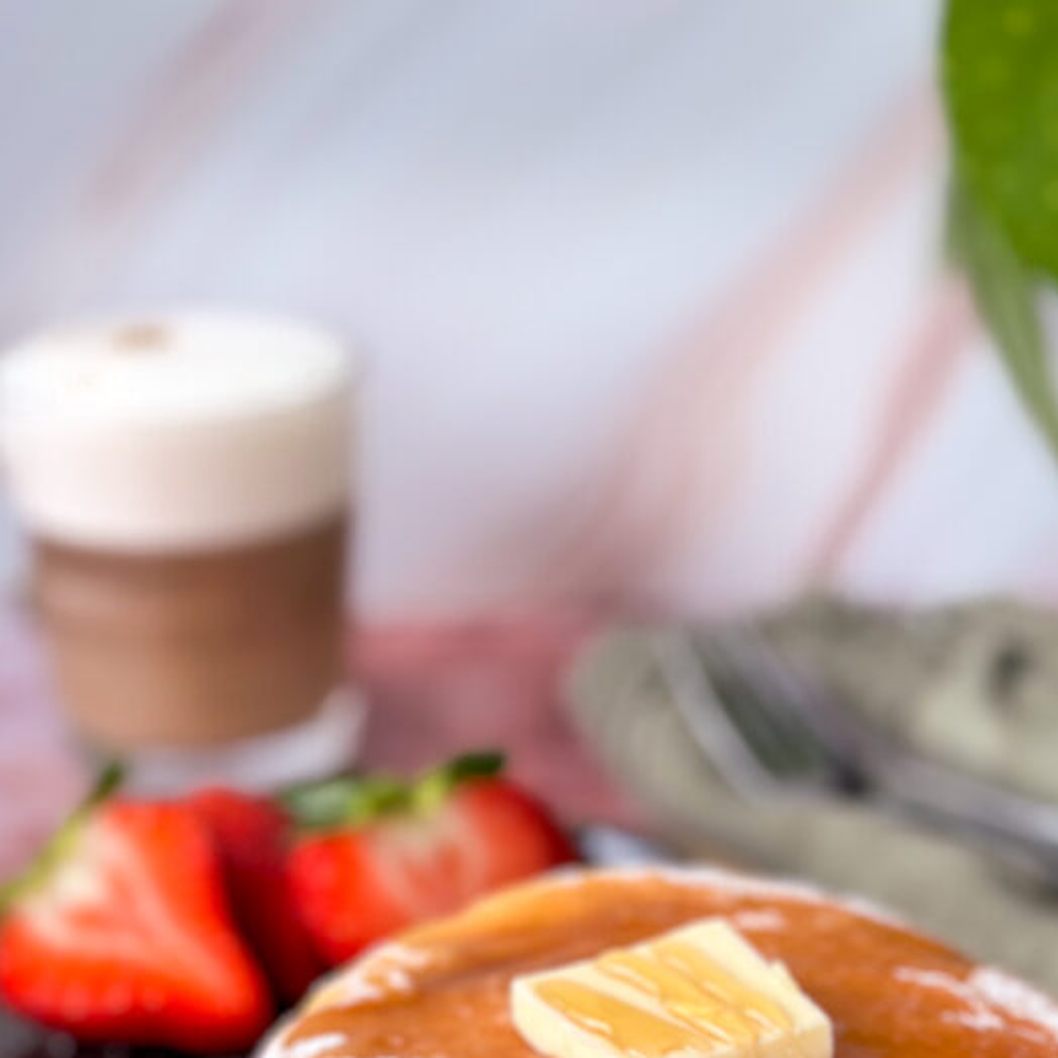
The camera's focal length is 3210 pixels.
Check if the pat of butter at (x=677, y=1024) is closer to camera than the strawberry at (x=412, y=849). Yes
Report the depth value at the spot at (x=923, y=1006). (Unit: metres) About 0.377 metres
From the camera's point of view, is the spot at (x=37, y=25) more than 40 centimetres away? Yes
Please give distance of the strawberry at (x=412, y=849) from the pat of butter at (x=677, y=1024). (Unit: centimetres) About 12.2 centimetres
